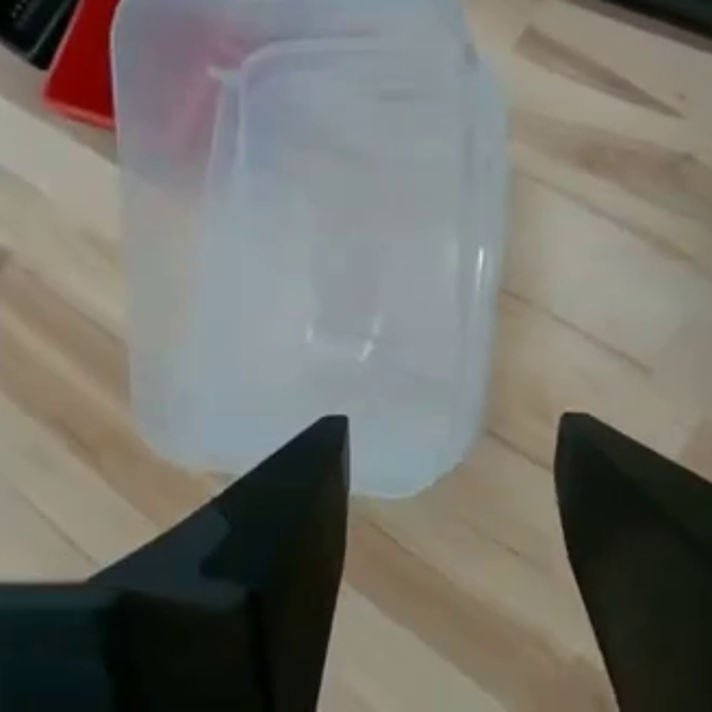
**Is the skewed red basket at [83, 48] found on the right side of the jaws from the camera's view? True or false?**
False

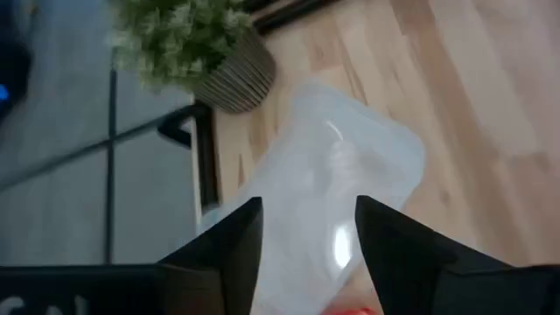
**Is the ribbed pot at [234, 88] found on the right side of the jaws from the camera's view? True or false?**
False

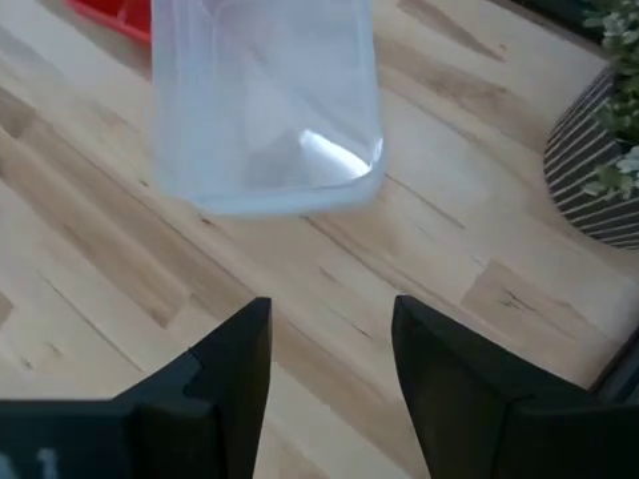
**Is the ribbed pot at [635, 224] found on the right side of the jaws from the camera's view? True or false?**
True

